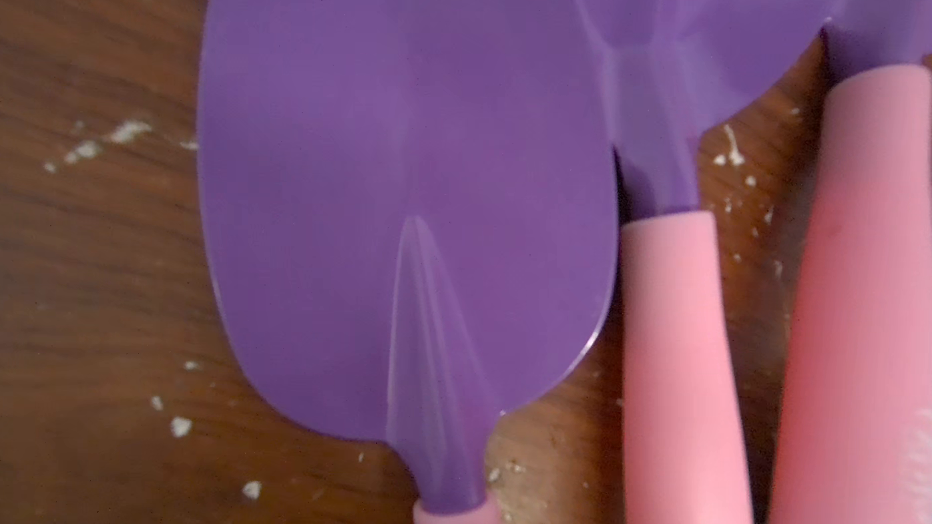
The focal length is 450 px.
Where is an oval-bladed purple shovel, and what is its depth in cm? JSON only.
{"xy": [403, 161], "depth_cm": 8.4}
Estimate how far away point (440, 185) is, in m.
0.086
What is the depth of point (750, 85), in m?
0.095
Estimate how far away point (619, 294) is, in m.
0.104
